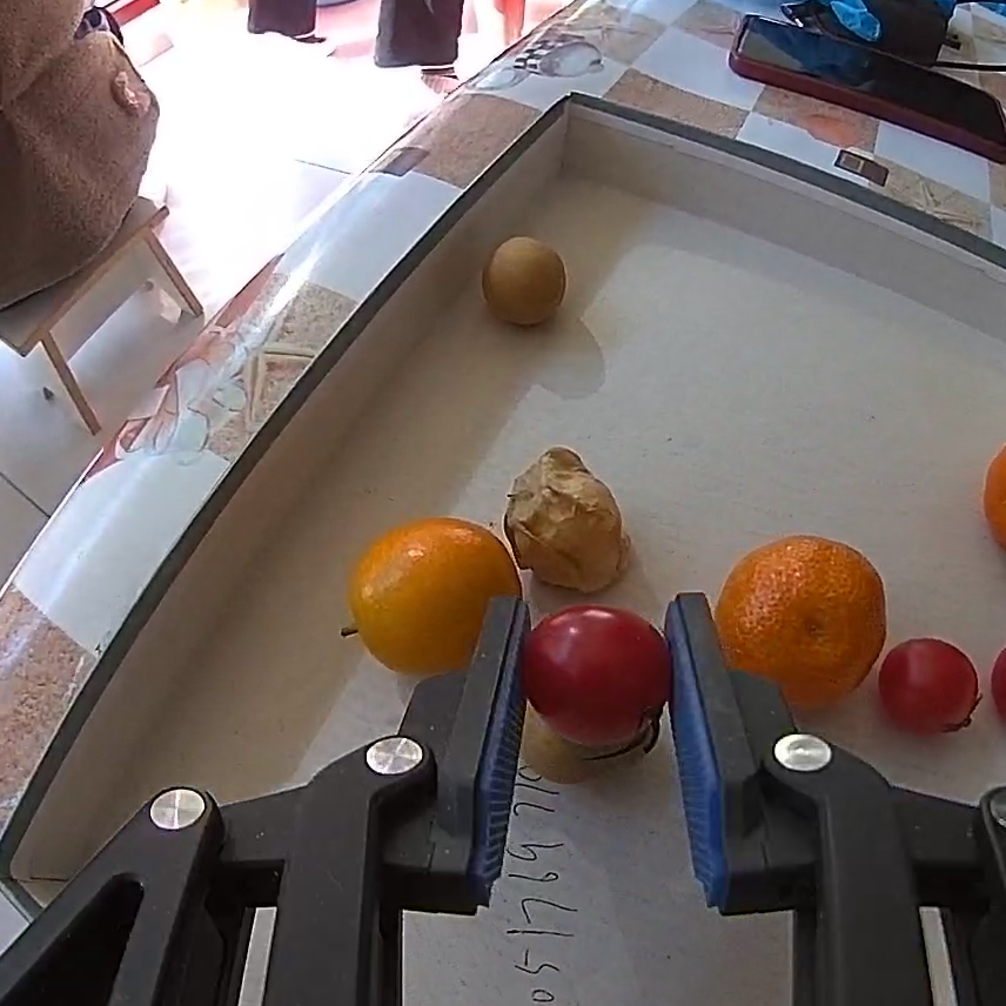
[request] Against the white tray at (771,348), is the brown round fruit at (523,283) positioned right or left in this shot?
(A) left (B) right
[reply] (A) left
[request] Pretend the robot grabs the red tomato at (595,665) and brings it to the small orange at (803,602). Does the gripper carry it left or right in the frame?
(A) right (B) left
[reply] (A) right
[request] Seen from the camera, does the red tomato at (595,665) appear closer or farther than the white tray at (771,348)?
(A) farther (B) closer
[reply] (B) closer
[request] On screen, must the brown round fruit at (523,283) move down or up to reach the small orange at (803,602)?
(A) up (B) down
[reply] (B) down
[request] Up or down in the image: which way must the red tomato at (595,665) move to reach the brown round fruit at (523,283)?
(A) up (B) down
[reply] (A) up
